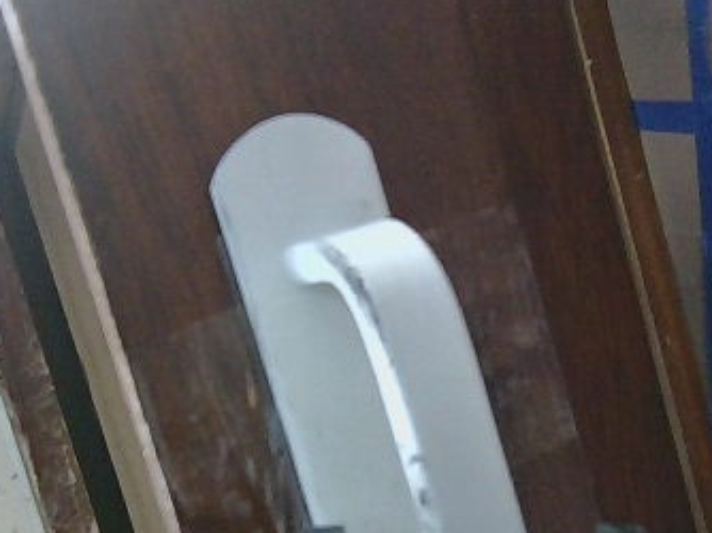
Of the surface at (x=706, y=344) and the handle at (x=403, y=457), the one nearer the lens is the handle at (x=403, y=457).
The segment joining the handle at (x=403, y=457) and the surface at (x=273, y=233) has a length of 1.8 inches.
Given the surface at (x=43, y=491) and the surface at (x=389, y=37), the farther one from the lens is the surface at (x=43, y=491).
